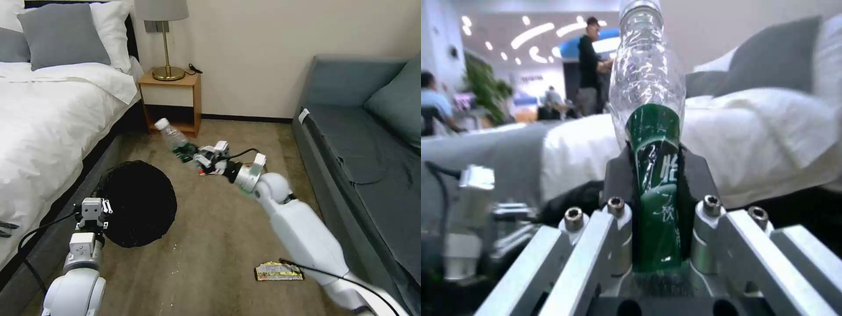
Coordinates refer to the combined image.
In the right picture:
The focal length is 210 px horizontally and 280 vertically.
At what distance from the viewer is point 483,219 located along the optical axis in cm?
23.8

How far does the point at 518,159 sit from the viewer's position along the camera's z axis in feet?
1.86

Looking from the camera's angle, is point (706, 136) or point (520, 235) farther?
point (706, 136)

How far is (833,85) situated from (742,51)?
427 millimetres

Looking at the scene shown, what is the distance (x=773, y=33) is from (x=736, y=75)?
238 mm

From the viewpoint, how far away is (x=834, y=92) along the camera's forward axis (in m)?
0.81

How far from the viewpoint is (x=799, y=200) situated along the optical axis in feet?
2.63

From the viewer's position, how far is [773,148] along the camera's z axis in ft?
2.32

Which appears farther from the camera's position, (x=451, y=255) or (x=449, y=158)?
(x=449, y=158)

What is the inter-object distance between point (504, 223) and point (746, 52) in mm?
1219

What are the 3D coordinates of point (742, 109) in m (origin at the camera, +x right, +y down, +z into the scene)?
(0.391, -0.130, 0.743)

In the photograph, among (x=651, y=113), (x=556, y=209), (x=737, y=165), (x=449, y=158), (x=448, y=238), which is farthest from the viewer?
(x=737, y=165)

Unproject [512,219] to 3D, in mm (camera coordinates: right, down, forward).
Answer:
(-145, 57, 258)

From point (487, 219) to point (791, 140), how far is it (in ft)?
2.69

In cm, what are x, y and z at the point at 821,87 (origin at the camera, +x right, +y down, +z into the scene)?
(74.4, -20.8, 82.9)

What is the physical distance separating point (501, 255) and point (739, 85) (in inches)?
41.77

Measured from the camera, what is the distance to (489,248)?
241 millimetres

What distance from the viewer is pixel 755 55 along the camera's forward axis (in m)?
1.02

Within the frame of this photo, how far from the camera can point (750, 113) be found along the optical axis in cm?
72.4

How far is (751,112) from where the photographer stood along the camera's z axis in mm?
727

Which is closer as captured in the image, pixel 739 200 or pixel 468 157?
pixel 468 157

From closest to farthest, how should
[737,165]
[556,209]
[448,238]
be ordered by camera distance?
[448,238] → [556,209] → [737,165]

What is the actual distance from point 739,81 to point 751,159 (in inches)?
17.44
